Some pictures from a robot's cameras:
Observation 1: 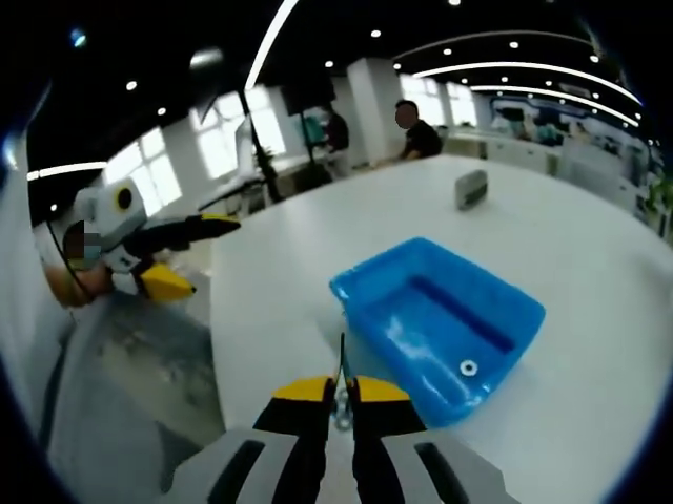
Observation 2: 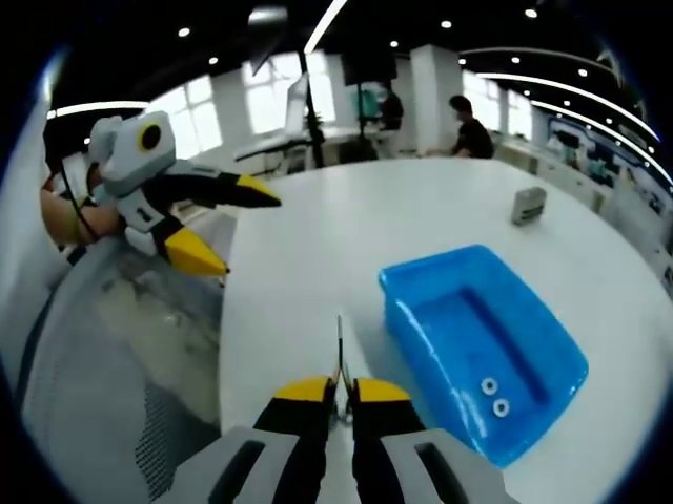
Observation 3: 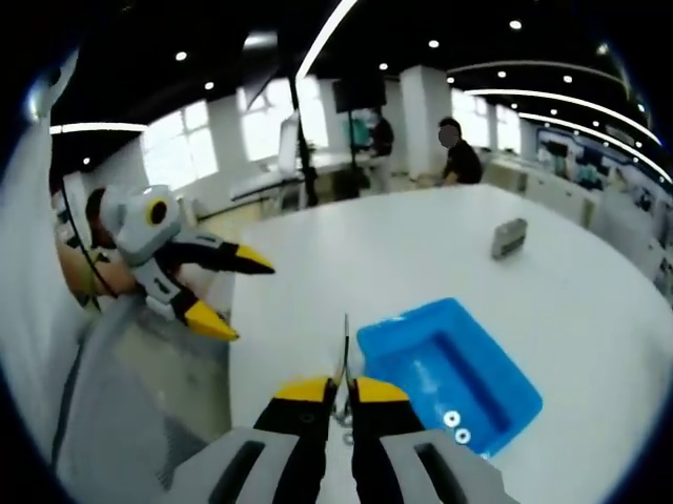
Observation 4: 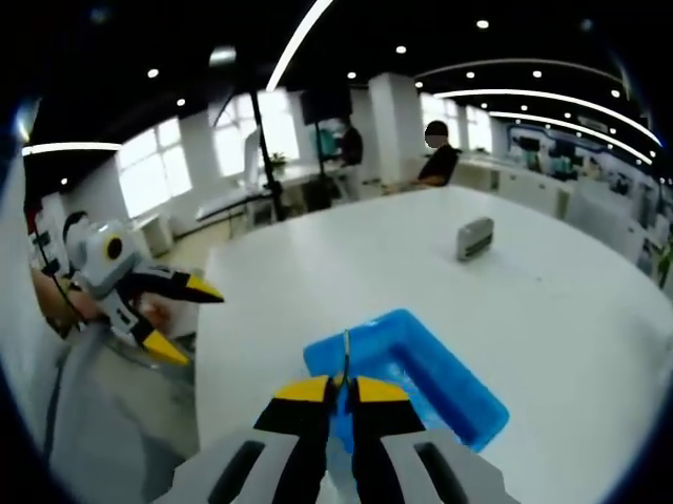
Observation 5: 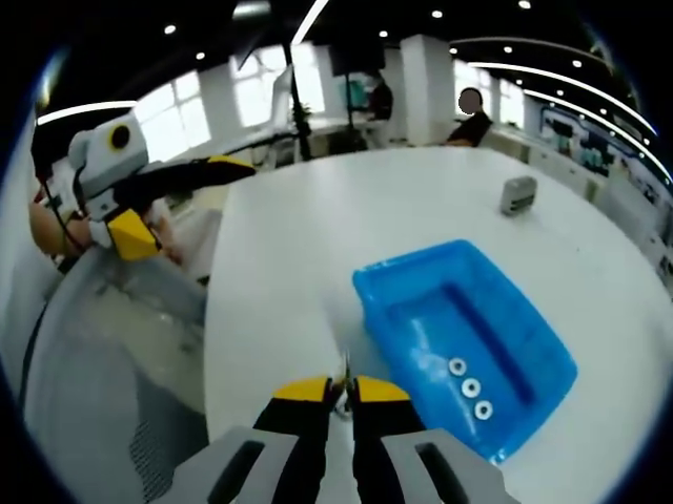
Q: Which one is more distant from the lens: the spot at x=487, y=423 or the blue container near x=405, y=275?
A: Probably the blue container near x=405, y=275.
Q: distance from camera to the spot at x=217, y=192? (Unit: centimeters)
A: The depth is 311 cm.
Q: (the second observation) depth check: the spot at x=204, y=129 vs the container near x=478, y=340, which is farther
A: The spot at x=204, y=129 is deeper.
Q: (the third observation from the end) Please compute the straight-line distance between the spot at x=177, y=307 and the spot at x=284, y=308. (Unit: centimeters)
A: Estimated: 20 cm.
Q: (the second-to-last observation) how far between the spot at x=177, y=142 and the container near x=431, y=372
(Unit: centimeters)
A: Close to 484 cm.
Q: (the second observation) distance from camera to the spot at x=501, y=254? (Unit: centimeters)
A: Maybe 26 cm.
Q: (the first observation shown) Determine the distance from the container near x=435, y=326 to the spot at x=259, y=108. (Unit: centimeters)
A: 459 cm
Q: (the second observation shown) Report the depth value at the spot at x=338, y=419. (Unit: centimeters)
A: It's 14 cm away.
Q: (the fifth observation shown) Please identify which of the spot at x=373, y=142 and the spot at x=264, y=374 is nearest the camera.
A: The spot at x=264, y=374, by the look of it.
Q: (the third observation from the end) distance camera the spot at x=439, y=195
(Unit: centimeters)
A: It's 76 cm away.
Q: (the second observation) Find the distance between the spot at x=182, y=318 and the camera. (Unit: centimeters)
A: 19 cm.
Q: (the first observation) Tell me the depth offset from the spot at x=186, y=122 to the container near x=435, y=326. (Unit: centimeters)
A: I'd say -251 cm.
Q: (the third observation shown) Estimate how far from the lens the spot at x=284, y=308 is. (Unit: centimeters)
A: 34 cm from the camera.
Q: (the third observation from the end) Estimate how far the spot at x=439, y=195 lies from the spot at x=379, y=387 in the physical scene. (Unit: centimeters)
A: Close to 83 cm.
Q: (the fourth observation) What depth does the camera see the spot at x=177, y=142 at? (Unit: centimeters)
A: Close to 286 cm.
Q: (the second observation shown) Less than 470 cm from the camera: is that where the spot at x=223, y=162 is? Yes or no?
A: yes
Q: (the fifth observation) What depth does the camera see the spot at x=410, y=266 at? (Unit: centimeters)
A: It's about 19 cm away.
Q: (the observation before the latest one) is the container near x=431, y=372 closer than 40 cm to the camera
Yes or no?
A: yes
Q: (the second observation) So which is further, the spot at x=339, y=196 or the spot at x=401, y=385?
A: Farther: the spot at x=339, y=196
